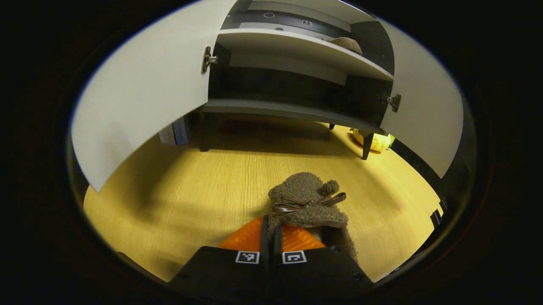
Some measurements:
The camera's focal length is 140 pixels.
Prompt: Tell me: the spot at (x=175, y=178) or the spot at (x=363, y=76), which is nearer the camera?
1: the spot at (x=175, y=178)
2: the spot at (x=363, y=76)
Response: 1: the spot at (x=175, y=178)

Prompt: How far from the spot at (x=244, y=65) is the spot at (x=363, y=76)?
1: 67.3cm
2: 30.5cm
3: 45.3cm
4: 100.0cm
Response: 3: 45.3cm

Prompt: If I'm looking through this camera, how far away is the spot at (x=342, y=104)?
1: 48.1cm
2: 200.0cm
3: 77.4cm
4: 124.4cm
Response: 1: 48.1cm

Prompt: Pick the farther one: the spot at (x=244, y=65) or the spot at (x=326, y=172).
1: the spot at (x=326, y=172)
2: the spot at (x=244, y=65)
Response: 2: the spot at (x=244, y=65)

